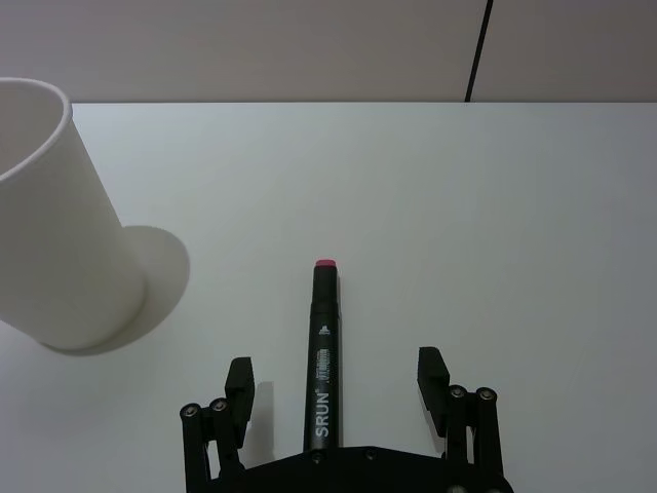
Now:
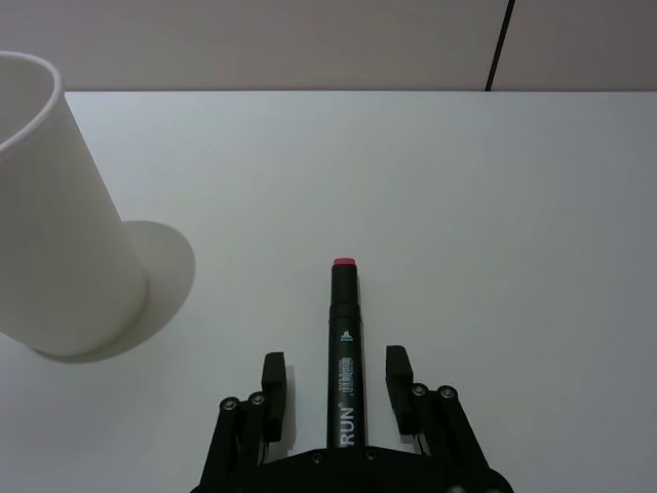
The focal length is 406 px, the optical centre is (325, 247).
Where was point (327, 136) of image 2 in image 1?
[315, 144]
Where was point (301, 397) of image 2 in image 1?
[284, 387]
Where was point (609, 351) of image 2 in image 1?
[564, 345]
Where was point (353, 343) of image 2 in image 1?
[331, 336]
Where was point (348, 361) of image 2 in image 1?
[325, 351]
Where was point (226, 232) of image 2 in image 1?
[218, 236]
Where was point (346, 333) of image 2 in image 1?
[324, 327]
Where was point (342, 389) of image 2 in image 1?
[319, 377]
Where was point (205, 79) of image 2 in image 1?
[201, 90]
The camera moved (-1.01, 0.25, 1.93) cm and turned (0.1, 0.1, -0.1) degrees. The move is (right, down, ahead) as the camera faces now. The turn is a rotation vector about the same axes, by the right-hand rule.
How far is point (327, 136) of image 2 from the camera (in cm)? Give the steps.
In image 1: (315, 144)
Lens distortion: small
Corrected for the turn = (315, 144) rotated by (-0.1, -0.1, 0.1) degrees = (314, 145)
Disparity in x = 314 - 327 = -13 px
Pixels from centre = 314 - 325 = -11 px
Depth = (focal length · move right - pixels from centre · move ahead) / disparity = (406 · (-1.01) - (-11) · 1.93) / (-13) = (-410.06 - (-21.23)) / (-13) = -388.83 / (-13) = 29.9 cm
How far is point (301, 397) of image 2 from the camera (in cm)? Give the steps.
In image 1: (284, 387)
Lens distortion: small
Corrected for the turn = (284, 387) rotated by (-0.1, -0.1, 0.1) degrees = (283, 388)
Disparity in x = 283 - 301 = -18 px
Pixels from centre = 283 - 325 = -42 px
Depth = (focal length · move right - pixels from centre · move ahead) / disparity = (406 · (-1.01) - (-42) · 1.93) / (-18) = (-410.06 - (-81.06)) / (-18) = -329 / (-18) = 18.3 cm
